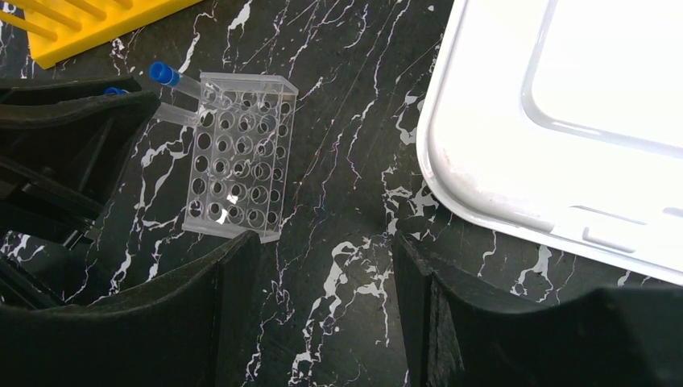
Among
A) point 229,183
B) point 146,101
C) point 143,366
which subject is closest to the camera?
point 143,366

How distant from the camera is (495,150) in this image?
0.121 metres

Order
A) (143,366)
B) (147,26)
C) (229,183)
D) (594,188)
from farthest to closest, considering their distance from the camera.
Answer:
(147,26) > (229,183) > (594,188) > (143,366)

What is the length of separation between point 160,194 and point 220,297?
0.924 ft

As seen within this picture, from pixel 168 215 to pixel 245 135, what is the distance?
0.124 metres

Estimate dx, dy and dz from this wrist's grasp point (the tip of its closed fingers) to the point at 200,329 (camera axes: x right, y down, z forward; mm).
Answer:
(-27, 15, -64)

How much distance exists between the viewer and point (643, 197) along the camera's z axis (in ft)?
0.359

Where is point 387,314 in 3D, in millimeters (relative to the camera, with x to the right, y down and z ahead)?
(37, 96, 284)

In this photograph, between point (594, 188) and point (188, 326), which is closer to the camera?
point (188, 326)

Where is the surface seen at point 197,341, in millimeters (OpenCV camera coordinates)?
(-35, 35, 84)

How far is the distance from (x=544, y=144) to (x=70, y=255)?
445mm

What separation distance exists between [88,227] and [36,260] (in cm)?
28.1

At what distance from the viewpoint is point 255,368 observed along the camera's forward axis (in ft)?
1.028

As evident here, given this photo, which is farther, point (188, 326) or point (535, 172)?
point (535, 172)

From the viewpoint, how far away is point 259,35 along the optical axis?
0.314 metres

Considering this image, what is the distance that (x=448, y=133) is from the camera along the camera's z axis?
12.6 cm

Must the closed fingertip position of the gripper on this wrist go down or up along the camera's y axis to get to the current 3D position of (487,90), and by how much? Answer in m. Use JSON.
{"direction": "up", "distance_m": 0.055}

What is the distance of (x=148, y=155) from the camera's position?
13.52 inches

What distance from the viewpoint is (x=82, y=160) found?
190 millimetres

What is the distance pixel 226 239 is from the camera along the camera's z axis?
322 millimetres

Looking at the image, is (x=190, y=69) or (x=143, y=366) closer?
(x=143, y=366)

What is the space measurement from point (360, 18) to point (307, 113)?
0.090 m

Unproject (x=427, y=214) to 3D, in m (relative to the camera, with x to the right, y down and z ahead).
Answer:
(0.067, 0.014, 0.276)

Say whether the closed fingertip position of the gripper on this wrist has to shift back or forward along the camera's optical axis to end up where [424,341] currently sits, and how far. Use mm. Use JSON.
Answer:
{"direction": "back", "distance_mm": 54}

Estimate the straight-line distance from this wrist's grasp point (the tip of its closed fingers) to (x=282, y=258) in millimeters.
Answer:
168

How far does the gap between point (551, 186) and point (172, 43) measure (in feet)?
1.161

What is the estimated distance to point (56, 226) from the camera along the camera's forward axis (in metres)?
0.175
